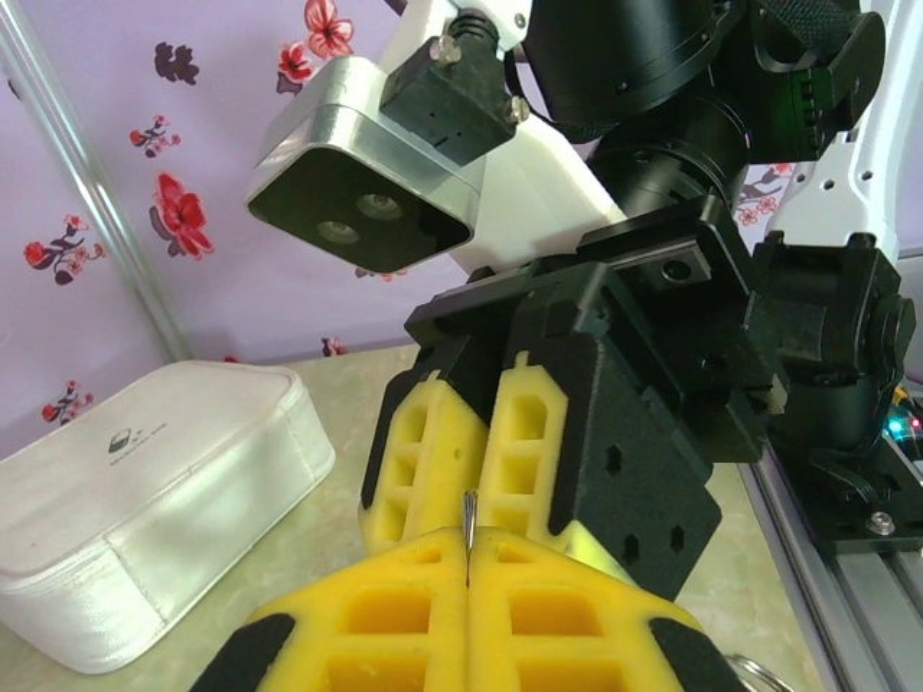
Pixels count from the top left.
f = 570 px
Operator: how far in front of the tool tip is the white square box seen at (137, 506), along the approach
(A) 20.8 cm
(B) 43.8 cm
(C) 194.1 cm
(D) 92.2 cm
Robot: A
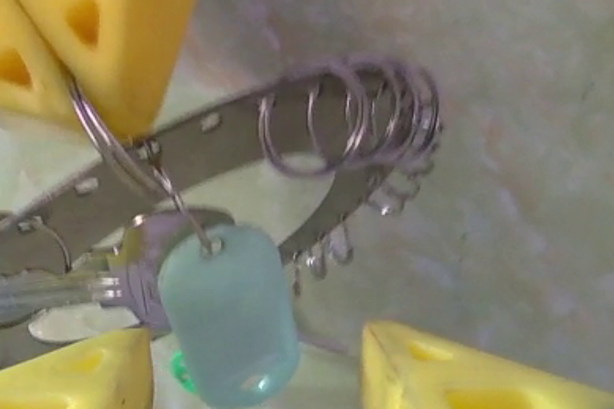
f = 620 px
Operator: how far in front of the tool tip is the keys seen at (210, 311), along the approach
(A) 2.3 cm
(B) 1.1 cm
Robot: B
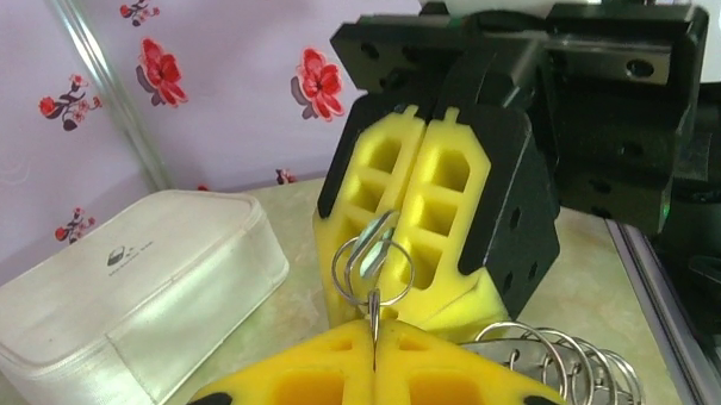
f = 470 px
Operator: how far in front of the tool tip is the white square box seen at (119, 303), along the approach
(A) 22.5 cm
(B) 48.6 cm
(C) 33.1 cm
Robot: A
